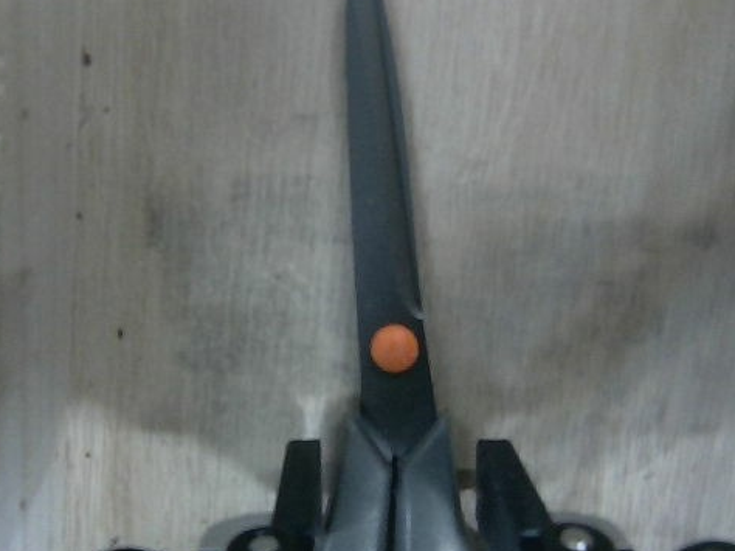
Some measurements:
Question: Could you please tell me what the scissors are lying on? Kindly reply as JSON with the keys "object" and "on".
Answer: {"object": "scissors", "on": "pale wooden surface"}

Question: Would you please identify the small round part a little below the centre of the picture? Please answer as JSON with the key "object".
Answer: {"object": "orange pivot cap of the scissors"}

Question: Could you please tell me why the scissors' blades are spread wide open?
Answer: The scissors' blades are actually closed, not spread wide open.

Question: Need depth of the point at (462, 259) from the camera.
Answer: 14.9 centimeters

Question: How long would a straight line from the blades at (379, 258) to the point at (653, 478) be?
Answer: 8.0 centimeters

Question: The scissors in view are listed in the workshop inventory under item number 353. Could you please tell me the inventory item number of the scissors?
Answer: The scissors' inventory item number is 353.

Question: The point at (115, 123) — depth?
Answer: 14.1 centimeters

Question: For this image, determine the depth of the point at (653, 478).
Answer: 16.1 centimeters

